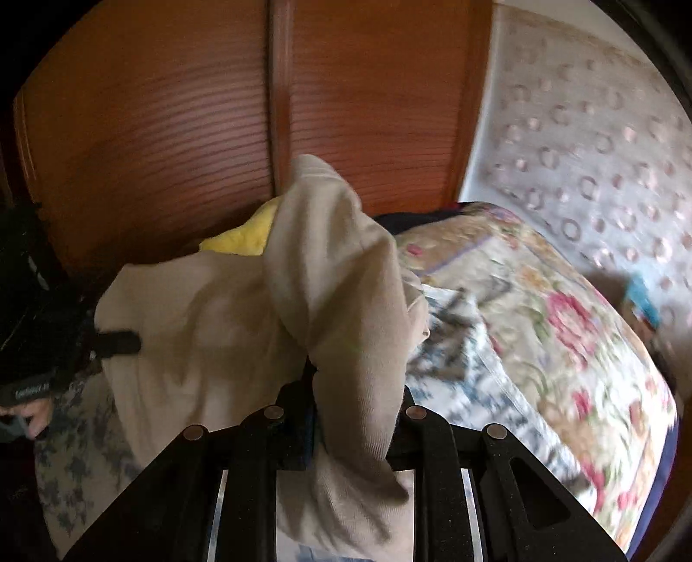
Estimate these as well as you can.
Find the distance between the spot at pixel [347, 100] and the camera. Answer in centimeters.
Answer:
Around 56.4 cm.
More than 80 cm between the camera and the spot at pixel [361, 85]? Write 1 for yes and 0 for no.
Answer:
0
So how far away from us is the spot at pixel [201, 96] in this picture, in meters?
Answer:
Depth: 0.394 m.
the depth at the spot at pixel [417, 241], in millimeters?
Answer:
892 mm, roughly.
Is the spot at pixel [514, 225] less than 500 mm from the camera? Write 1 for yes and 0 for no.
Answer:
0
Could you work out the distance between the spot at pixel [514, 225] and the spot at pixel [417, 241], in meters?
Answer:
I get 0.611 m.
